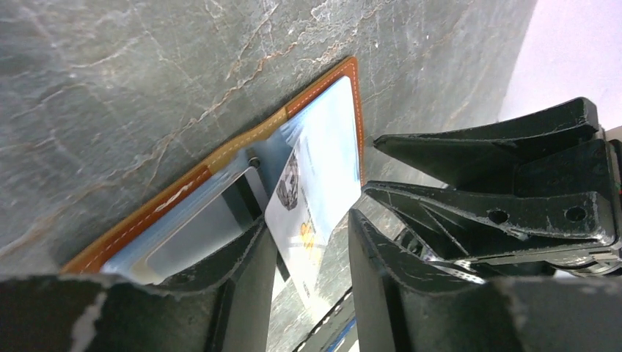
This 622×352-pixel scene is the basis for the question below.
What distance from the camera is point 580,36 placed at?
1.610ft

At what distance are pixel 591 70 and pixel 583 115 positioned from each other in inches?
18.24

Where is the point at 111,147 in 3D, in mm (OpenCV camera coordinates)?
(-63, -9, 96)

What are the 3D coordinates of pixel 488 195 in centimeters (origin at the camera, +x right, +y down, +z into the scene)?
(9.6, 1.0, 17.6)

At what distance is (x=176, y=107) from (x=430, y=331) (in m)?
0.10

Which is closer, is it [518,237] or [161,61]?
[161,61]

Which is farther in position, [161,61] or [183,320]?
[161,61]

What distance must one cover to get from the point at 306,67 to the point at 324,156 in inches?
2.16

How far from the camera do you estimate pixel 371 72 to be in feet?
0.63

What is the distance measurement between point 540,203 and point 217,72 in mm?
165

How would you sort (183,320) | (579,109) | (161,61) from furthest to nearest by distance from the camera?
(579,109) → (161,61) → (183,320)

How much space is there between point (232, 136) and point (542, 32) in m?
0.60

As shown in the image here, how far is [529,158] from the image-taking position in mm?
198

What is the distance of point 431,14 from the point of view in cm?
22.6

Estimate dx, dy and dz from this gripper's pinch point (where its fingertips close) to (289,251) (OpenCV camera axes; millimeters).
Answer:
(-13, 23, 28)

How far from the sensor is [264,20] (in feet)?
0.40

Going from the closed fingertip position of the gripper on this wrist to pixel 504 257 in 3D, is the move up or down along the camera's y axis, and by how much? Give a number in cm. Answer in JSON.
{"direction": "down", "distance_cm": 2.9}

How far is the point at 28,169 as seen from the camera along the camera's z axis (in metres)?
0.08

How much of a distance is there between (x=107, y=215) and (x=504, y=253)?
0.647 feet

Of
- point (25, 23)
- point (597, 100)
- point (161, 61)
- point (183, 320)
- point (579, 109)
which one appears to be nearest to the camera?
point (183, 320)

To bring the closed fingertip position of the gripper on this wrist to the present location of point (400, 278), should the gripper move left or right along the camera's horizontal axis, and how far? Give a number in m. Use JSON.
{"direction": "right", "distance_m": 0.021}

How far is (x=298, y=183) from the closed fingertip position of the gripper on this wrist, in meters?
0.03

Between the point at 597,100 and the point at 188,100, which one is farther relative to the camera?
the point at 597,100

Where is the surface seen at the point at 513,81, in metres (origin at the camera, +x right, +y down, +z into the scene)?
(0.361, -0.176, 0.576)

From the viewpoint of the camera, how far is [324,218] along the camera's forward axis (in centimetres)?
21.1

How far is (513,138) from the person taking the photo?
189 millimetres

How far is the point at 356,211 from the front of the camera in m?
0.14
